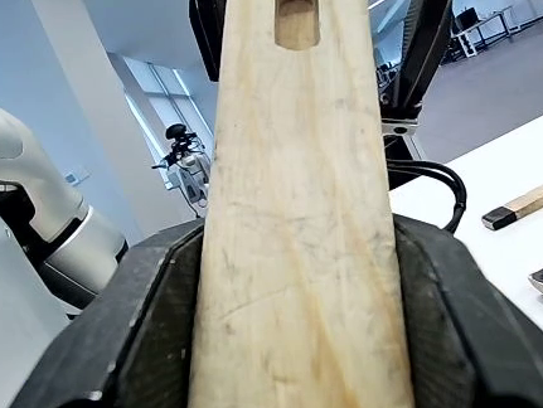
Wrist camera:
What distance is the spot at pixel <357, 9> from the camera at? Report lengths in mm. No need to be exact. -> 96
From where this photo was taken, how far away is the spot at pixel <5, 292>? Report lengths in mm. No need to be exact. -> 245
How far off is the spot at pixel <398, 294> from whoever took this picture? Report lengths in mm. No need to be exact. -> 69
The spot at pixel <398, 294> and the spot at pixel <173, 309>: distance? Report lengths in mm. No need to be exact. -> 40
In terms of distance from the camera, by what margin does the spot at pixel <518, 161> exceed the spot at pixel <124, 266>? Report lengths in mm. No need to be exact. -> 427
